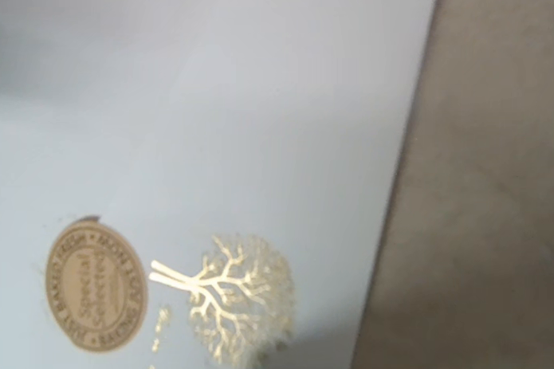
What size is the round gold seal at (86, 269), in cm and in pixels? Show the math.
True span ~ 2.6 cm
Edge pixels: (66, 228), (124, 344)
Span in pixels = sqrt((124 - 66)**2 + (344 - 228)**2) = 130 px
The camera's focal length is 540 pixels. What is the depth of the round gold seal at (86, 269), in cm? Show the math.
Distance from the camera = focal length * true span / span in pixels = 540 * 2.6 / 130 = 10.8 cm
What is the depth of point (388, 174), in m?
0.092
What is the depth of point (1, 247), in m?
0.122
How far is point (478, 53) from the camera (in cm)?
8.7
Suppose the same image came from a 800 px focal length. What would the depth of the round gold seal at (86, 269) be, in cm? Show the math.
Distance from the camera = focal length * true span / span in pixels = 800 * 2.6 / 130 = 16.0 cm
